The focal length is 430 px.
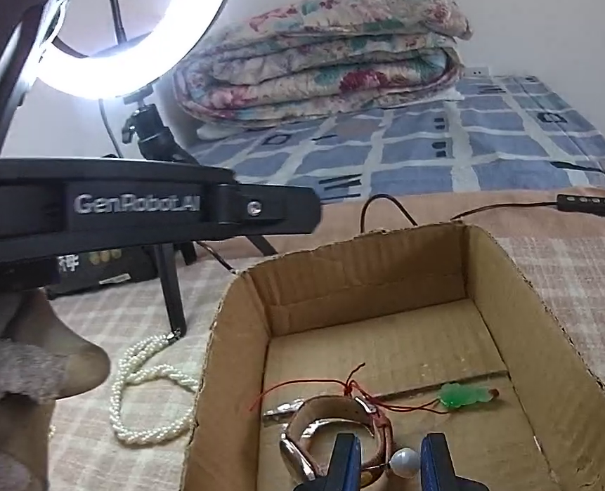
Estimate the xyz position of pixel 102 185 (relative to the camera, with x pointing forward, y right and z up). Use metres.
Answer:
(0.079, -0.040, 0.013)

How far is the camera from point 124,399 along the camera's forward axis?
1.020 ft

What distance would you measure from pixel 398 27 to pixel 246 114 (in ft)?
1.43

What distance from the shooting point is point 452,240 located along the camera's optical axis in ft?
0.93

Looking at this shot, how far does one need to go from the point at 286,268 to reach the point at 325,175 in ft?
1.29

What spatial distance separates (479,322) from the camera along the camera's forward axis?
26.6 centimetres

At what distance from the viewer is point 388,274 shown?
0.29 m

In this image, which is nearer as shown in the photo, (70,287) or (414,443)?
(414,443)

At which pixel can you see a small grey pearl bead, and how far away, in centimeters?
(405, 462), 13.3 centimeters

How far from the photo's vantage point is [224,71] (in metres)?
1.05

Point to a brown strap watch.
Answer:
(322, 437)

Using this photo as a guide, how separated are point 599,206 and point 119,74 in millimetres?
458

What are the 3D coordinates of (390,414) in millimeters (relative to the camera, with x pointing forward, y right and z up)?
(226, 48, -94)

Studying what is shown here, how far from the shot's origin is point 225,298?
26.7cm

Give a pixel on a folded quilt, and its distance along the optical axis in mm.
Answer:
[322, 51], 981 mm

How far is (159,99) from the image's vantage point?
111.0 centimetres

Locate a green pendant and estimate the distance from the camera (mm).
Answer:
(459, 397), 218 mm

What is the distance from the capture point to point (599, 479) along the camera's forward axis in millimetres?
125

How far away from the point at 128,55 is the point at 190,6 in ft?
0.23

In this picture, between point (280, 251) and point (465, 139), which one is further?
point (465, 139)

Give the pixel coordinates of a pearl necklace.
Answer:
(147, 388)

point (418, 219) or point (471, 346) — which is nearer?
point (471, 346)

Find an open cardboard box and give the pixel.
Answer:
(568,360)
